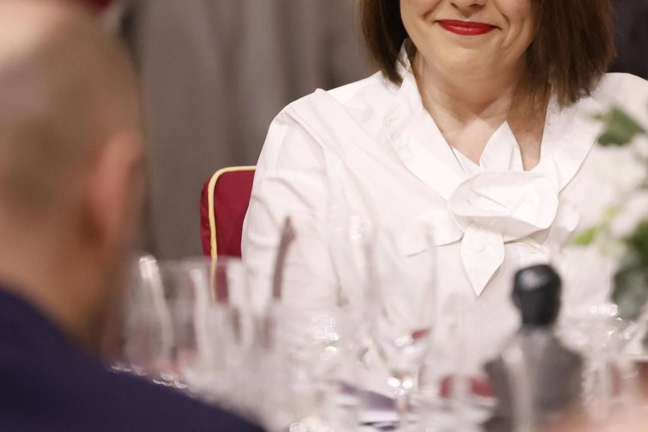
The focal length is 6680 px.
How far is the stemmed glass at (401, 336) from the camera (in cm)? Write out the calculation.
Endpoints: (400, 230), (405, 424)
Actual span ≈ 17.5 cm
Span in pixels = √((405 − 400)² + (424 − 230)²) = 194 px
Depth = focal length × actual span / span in pixels = 6680 × 17.5 / 194 = 602.6 cm
